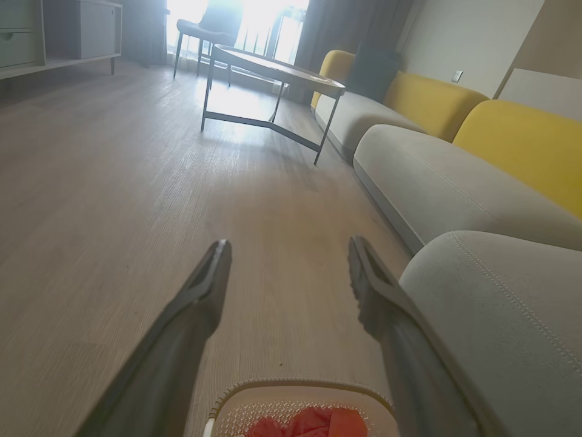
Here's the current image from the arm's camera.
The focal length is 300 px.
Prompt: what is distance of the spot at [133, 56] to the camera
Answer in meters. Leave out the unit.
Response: 2.73

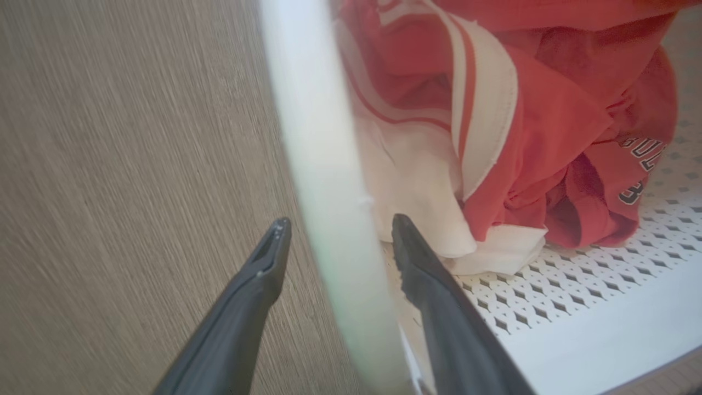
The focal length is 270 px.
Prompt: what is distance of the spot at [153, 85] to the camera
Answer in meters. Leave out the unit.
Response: 0.18

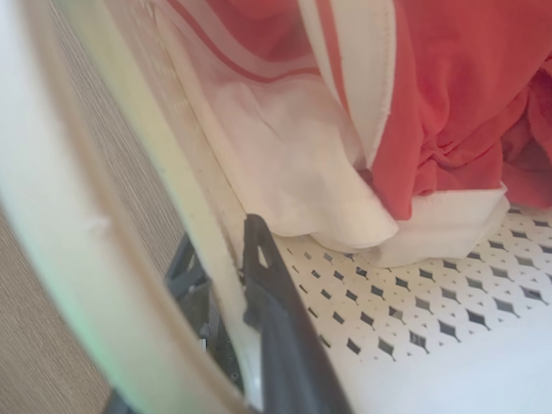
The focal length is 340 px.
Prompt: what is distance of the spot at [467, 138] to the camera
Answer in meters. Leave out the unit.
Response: 0.15

